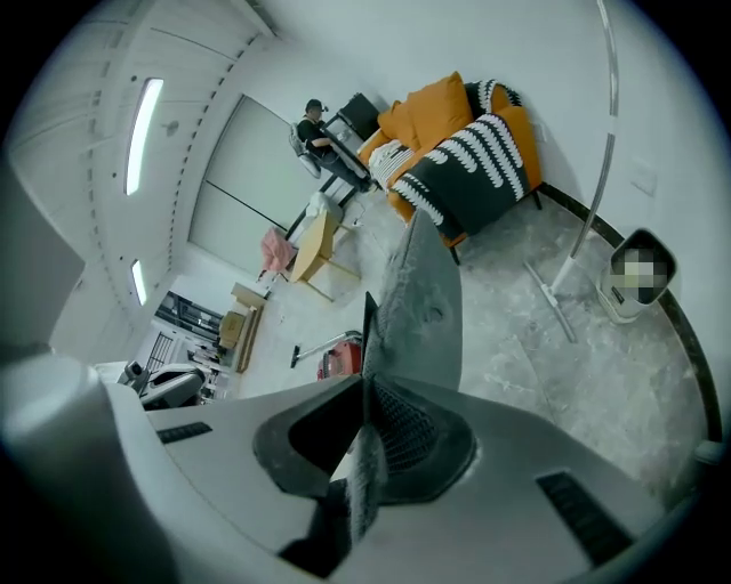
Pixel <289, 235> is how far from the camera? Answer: Looks like 3.48 metres.
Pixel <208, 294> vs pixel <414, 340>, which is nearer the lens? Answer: pixel <414, 340>
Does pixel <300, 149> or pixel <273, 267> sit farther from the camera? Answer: Pixel <273, 267> is deeper.
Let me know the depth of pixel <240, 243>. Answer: 3.46 metres.
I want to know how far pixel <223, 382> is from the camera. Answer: Looks like 3.97 metres.
